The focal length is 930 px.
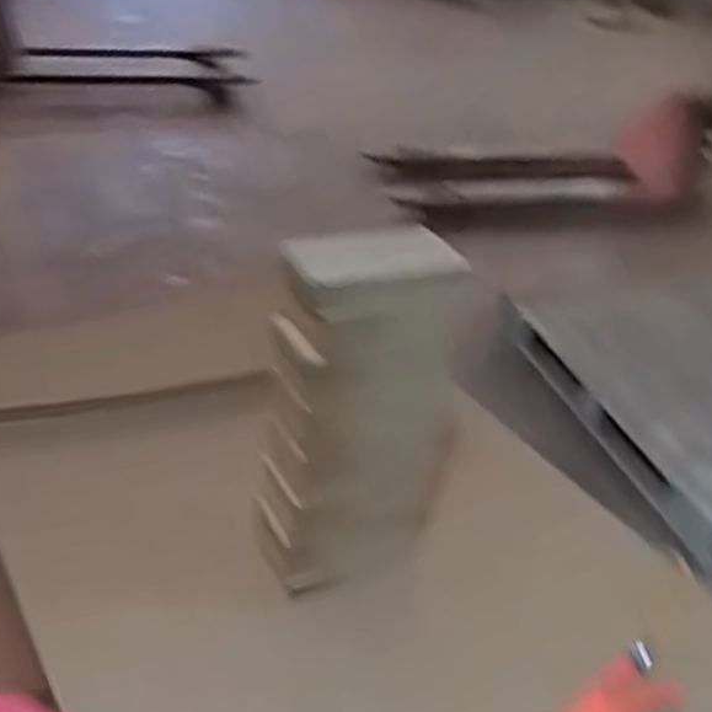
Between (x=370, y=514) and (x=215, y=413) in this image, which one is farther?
(x=215, y=413)

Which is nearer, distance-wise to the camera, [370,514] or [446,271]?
[446,271]

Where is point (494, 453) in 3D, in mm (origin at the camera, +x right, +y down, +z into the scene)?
(152, 107, 1017)

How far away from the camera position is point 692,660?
3.578 ft

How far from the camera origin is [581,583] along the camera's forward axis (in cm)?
108.5

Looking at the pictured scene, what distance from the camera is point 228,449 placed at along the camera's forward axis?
136.7cm

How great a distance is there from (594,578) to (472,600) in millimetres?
154

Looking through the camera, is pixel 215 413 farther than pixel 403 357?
Yes

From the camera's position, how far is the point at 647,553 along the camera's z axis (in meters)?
1.089

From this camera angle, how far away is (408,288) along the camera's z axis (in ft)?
2.962

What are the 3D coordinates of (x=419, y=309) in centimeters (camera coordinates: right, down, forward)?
(6.3, -4.6, 91.5)

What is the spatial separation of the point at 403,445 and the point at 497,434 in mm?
102

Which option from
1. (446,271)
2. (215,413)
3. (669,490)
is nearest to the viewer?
(446,271)

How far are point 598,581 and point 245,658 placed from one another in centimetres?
42.5

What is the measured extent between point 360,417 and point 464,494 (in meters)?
0.151

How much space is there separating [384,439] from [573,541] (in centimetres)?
26.3

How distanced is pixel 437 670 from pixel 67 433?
66.1 cm

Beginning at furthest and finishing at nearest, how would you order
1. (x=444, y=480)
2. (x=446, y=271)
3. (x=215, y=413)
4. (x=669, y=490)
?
1. (x=669, y=490)
2. (x=215, y=413)
3. (x=444, y=480)
4. (x=446, y=271)

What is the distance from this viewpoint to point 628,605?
1.093 meters

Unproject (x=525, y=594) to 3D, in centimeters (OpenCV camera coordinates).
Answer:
(19.1, 26.8, 104.0)

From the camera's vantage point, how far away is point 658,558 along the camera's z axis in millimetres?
1084

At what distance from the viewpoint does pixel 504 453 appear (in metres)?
1.021

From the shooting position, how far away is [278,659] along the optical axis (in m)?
1.069
